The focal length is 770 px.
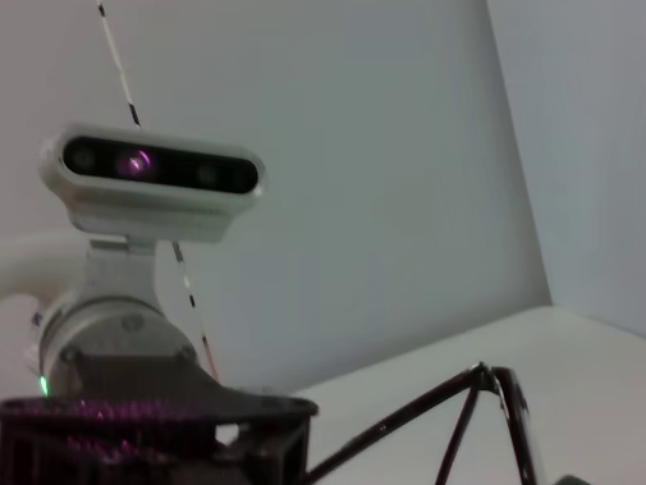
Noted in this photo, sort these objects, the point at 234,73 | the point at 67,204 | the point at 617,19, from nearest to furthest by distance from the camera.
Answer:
1. the point at 67,204
2. the point at 617,19
3. the point at 234,73

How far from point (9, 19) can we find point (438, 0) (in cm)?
38.6

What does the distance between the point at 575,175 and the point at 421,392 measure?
24.7cm

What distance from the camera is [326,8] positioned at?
0.72 metres

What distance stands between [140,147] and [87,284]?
61mm

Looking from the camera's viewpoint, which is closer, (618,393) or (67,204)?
(67,204)

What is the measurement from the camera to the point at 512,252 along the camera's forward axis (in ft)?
2.78

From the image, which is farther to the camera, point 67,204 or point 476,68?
point 476,68

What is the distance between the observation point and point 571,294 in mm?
798

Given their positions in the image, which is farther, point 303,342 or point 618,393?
point 303,342

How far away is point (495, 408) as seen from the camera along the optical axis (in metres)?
0.66

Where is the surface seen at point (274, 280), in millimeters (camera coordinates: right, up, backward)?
(-47, -37, -755)

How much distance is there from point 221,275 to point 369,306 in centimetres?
16.0

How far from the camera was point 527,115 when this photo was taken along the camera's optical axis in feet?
2.49

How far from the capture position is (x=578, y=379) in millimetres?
673

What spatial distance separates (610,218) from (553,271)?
0.14m

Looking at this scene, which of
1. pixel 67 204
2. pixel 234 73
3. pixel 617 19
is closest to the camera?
pixel 67 204

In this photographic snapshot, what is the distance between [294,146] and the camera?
73.4 cm

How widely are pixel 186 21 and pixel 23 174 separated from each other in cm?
18.9

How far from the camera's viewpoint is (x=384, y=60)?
74.6cm

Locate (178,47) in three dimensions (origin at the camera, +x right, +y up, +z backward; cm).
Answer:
(-12.6, 17.0, -68.1)

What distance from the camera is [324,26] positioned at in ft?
2.36

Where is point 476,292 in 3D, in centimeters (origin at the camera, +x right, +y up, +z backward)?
(16.8, -5.5, -84.0)
